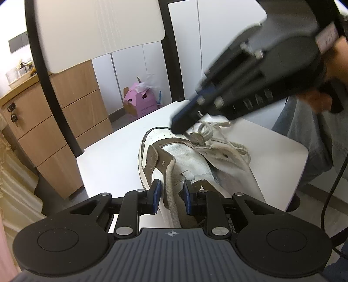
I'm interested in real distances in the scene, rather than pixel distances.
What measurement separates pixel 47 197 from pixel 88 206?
36.38 inches

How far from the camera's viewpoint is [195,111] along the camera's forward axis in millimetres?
146

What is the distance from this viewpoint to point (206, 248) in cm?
4.8

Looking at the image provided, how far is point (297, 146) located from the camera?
25.7 cm

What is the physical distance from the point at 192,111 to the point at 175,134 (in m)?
0.04

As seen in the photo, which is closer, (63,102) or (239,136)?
(239,136)

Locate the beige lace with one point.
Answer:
(171, 186)

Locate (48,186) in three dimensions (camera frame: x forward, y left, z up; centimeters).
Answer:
(73.0, 72.4, -24.6)

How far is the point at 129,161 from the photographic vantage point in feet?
0.95

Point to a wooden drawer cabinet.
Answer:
(54, 121)

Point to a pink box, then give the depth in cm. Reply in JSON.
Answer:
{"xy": [141, 101], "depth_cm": 82.6}

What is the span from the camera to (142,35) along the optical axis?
0.32 meters

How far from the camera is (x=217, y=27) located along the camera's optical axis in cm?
44.7

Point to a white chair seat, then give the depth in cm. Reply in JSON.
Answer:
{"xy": [113, 156], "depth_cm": 30.5}

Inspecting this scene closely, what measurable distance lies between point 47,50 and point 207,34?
0.52 metres

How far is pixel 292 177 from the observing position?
21.0 cm

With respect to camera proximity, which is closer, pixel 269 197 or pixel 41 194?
pixel 269 197

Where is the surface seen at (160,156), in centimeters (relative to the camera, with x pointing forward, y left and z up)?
(18.2, 1.3, -1.3)

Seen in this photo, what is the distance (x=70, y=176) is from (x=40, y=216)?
26.0 cm

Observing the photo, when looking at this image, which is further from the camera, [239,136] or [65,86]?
[65,86]

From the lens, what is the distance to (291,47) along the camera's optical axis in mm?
74
